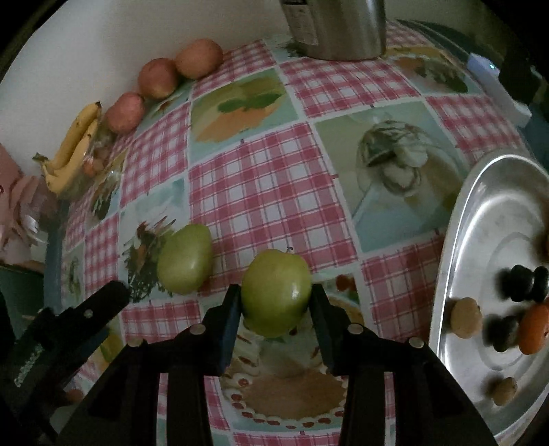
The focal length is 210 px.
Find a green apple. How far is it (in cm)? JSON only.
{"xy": [276, 292], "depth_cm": 10.0}
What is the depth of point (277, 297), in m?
0.099
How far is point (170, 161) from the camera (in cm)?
20.5
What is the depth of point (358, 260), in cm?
12.7
